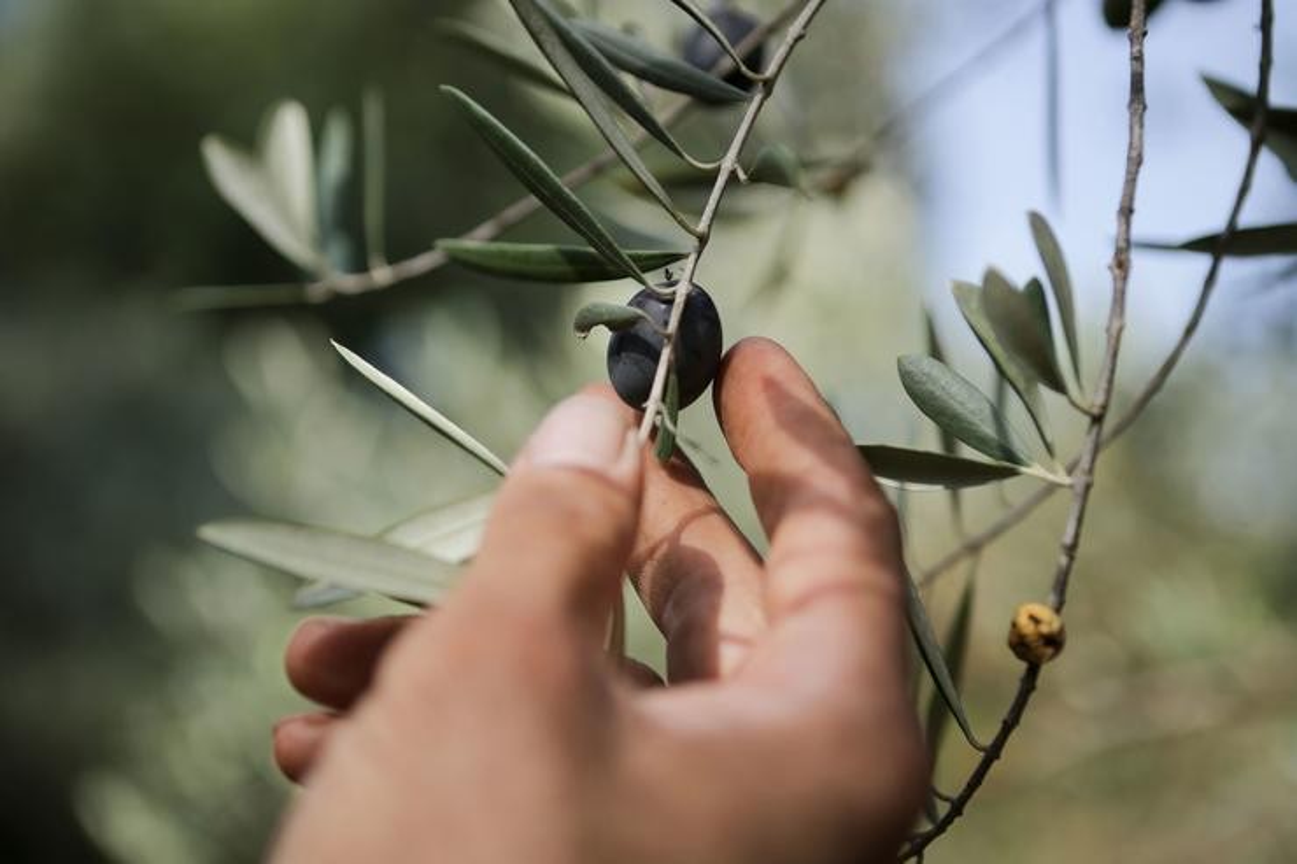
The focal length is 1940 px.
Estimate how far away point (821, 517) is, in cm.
25.1
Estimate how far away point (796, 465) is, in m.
0.264
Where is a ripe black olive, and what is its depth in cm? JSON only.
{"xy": [651, 342], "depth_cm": 30.3}
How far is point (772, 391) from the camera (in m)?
0.282
